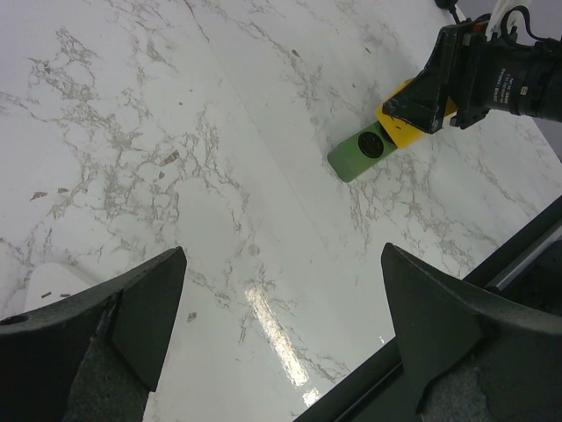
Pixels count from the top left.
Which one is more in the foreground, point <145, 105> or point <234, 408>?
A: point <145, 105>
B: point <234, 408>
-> B
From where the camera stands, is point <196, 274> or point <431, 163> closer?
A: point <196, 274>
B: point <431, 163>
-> A
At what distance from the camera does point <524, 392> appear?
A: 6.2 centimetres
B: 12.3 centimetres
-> A
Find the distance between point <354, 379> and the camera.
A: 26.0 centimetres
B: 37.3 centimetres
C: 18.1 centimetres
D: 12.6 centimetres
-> B
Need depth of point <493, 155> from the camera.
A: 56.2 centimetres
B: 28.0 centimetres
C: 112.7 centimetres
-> A
